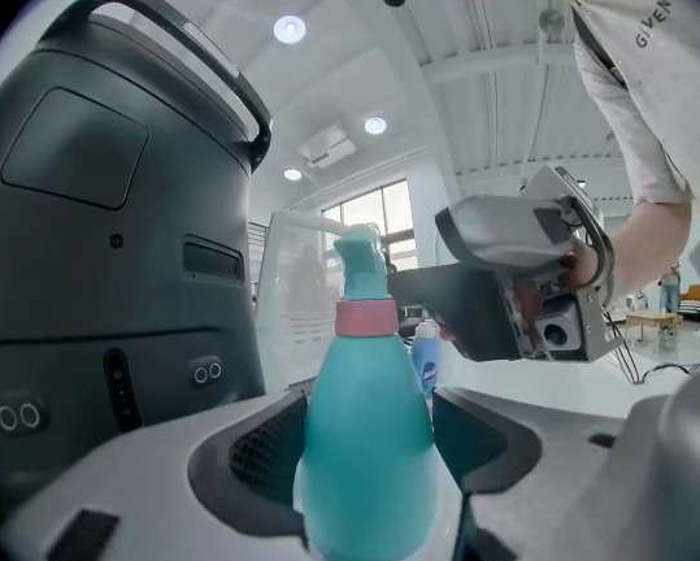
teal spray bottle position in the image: (365, 408)
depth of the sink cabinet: not visible
